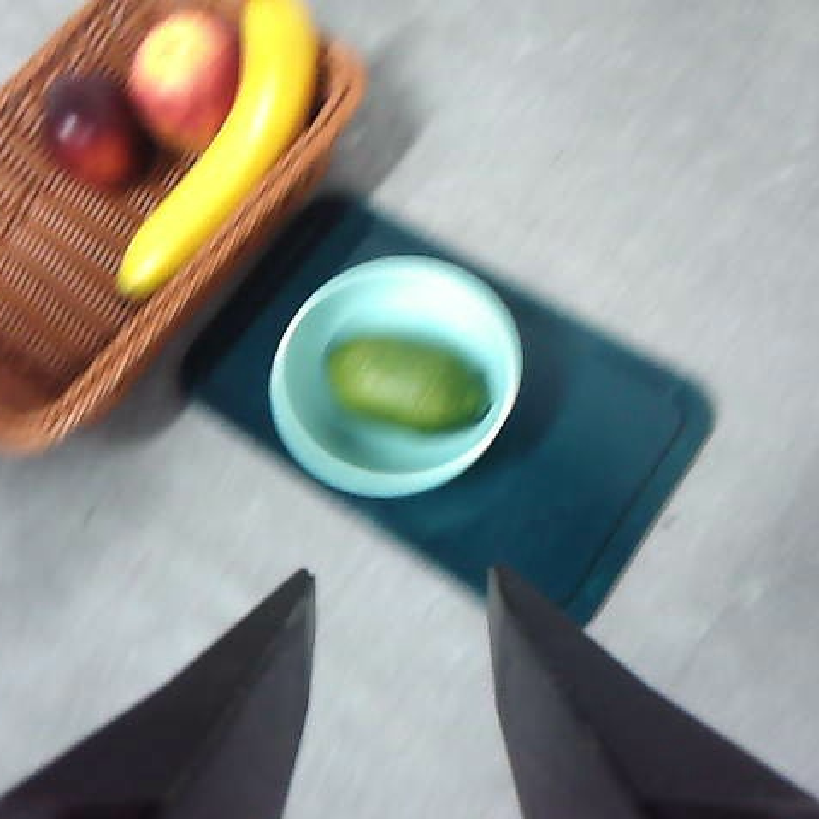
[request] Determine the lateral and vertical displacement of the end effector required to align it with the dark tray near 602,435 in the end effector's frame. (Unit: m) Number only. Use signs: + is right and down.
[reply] [0.109, 0.090]
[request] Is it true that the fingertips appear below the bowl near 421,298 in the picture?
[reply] yes
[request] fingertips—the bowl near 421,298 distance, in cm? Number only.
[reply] 29.5
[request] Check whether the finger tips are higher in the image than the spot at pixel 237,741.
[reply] yes
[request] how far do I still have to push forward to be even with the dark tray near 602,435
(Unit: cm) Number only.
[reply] 27.4
